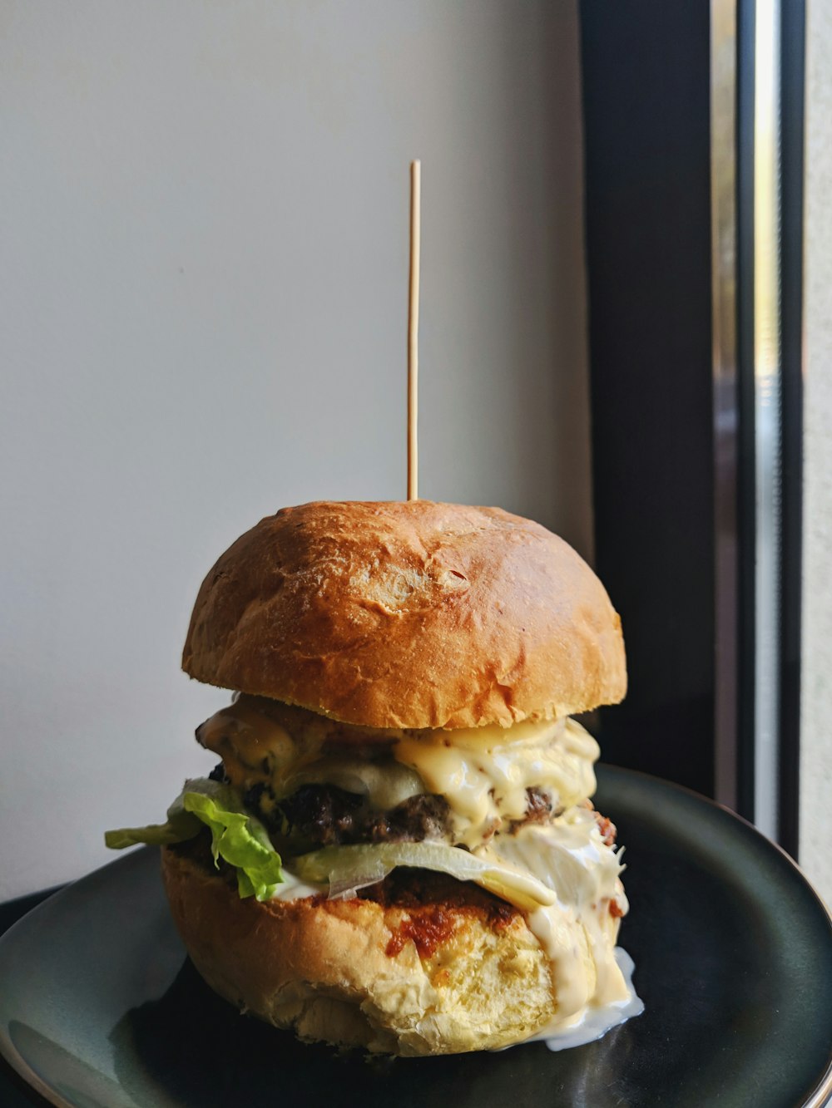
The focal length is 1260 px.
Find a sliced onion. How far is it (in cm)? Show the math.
Position in the image: (421, 858)
Edges: (296, 858), (554, 893)
Size in pixels = √((554 - 296)² + (893 - 858)²) = 260 px
Real size ≈ 6.0 cm
Depth = focal length · real size / size in pixels = 1260 · 6.0 / 260 = 29.1 cm
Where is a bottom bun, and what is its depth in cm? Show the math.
Position in the image: (368, 961)
Edges: (175, 921), (555, 997)
Size in pixels = √((555 - 175)² + (997 - 921)²) = 388 px
Real size ≈ 8.8 cm
Depth = focal length · real size / size in pixels = 1260 · 8.8 / 388 = 28.6 cm
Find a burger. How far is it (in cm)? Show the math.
Position in the image: (404, 784)
Edges: (378, 504), (422, 1054)
Size in pixels = √((422 - 378)² + (1054 - 504)²) = 552 px
Real size ≈ 12.9 cm
Depth = focal length · real size / size in pixels = 1260 · 12.9 / 552 = 29.4 cm
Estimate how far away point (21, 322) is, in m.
0.356
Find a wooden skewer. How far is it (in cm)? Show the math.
Position in the image: (414, 333)
Edges: (411, 496), (418, 160)
Size in pixels = √((418 - 411)² + (496 - 160)²) = 336 px
Real size ≈ 9.1 cm
Depth = focal length · real size / size in pixels = 1260 · 9.1 / 336 = 34.1 cm
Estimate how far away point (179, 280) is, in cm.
38.5
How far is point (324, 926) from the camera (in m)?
0.279
